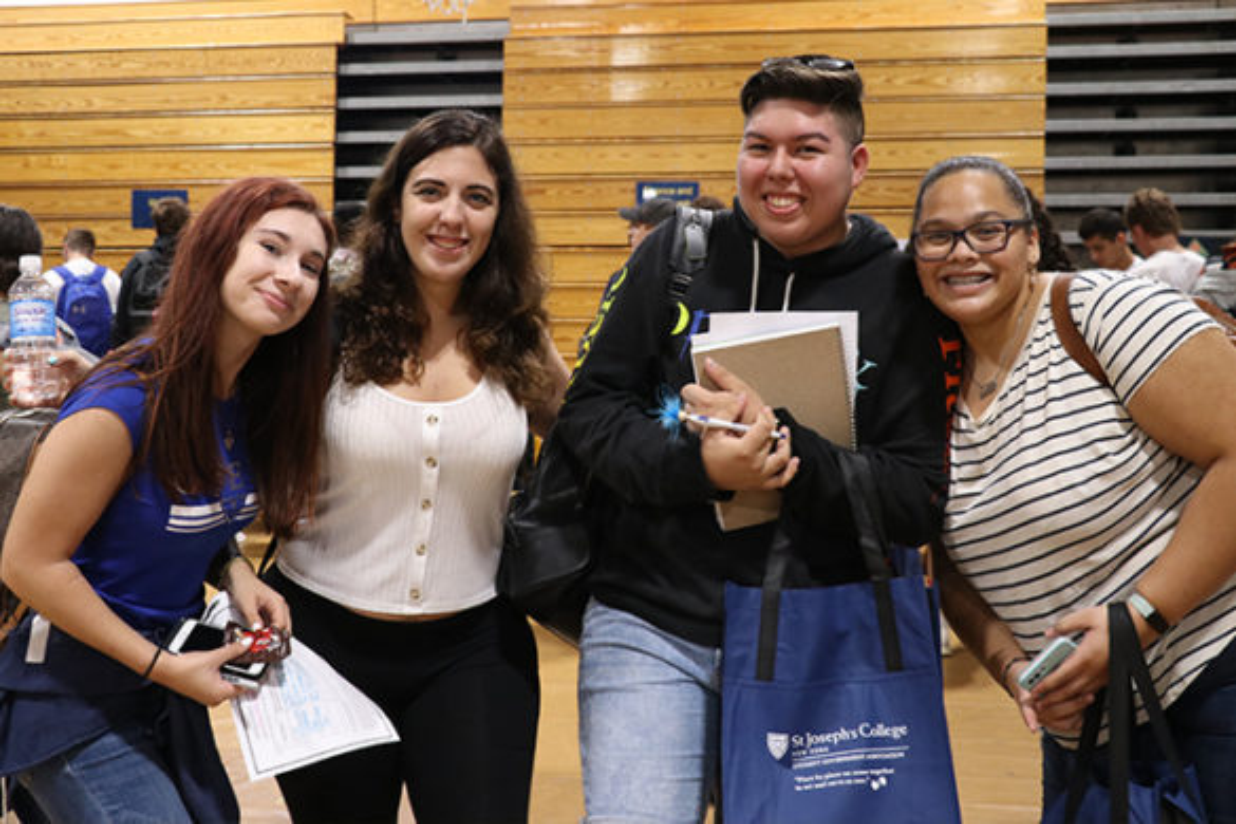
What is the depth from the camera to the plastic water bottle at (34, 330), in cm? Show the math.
Edges: (26, 255), (36, 407)
Actual size across the line of sight ≈ 30.1 cm
Apparent size = sqrt((36 - 26)^2 + (407 - 255)^2) = 152 px
Focal length ≈ 1010 px
Depth = focal length * actual size / apparent size = 1010 * 30.1 / 152 = 200.0 cm
